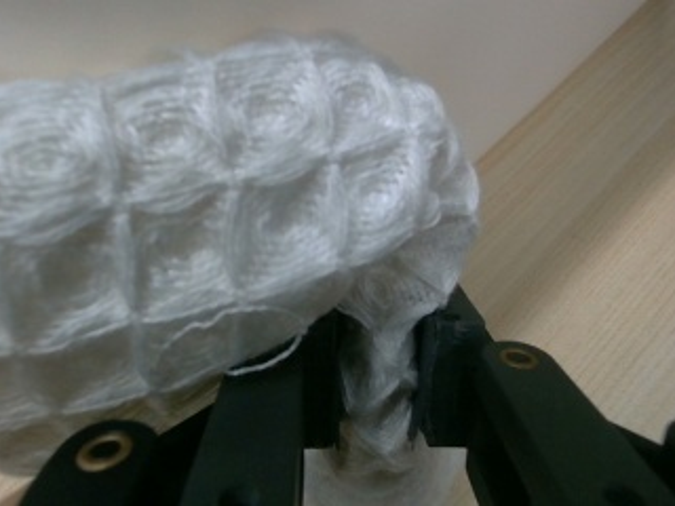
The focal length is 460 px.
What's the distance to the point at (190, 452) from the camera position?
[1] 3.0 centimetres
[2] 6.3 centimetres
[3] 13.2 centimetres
[2]
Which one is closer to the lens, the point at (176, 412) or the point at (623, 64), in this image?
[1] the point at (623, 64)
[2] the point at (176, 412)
[2]
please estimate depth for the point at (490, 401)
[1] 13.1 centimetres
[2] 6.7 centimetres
[2]
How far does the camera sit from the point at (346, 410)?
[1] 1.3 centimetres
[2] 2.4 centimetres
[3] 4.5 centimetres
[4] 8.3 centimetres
[4]
